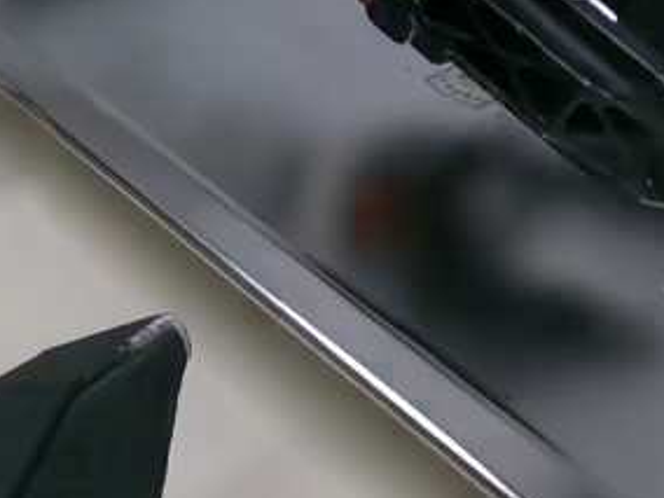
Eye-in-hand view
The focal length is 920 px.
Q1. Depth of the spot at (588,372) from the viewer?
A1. 17.3 centimetres

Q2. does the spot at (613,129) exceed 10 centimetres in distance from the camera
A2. Yes

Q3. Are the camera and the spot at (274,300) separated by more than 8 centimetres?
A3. Yes

